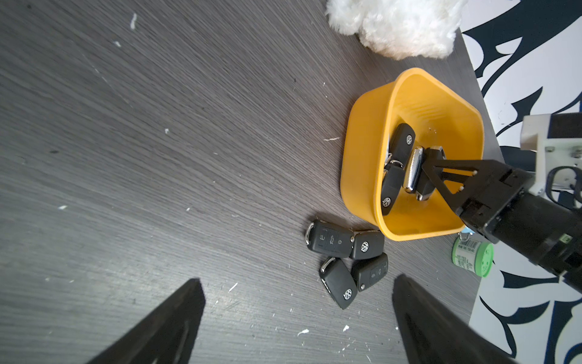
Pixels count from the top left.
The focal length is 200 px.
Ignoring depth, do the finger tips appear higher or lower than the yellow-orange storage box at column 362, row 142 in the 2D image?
lower
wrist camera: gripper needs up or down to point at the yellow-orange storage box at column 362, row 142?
up
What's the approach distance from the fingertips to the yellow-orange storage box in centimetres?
14.0 cm
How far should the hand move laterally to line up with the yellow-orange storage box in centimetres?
right 6.9 cm
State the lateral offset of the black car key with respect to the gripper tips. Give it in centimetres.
right 17.3 cm
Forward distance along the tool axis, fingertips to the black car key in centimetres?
20.7 cm
